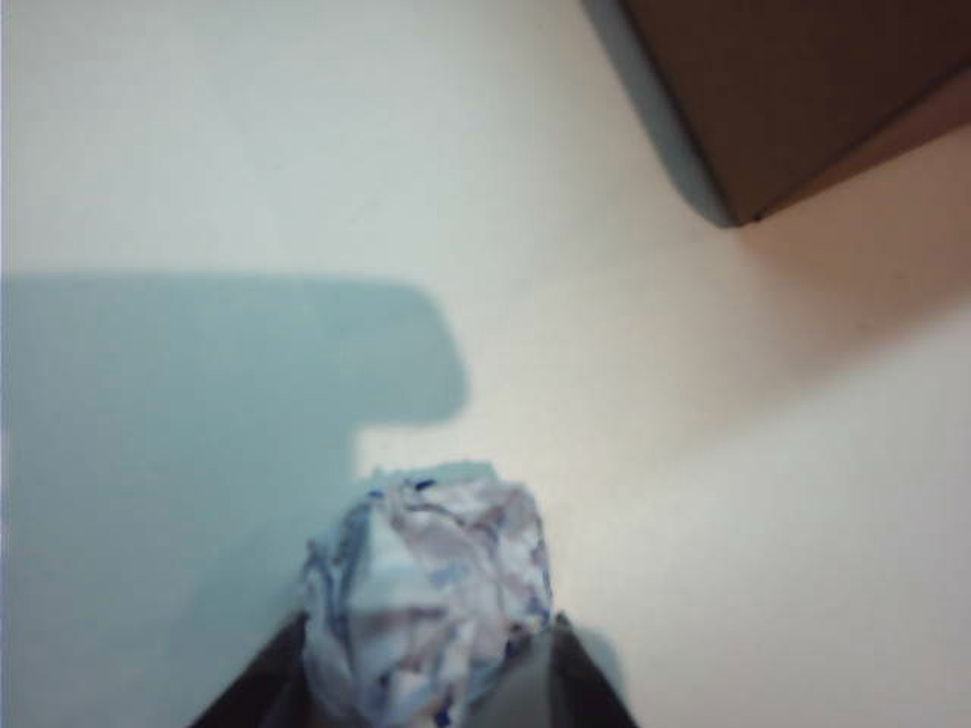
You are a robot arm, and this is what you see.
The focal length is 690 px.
Query: The paper ball near x=428, y=583: lateral and vertical shift needed to align the TCP? Answer in a sentence.
Result: Move the gripper 0 mm left and 7 mm up.
Query: In this picture, how far from the camera is the paper ball near x=428, y=583? Answer in a sentence.
Result: The paper ball near x=428, y=583 sits about 95 mm away.
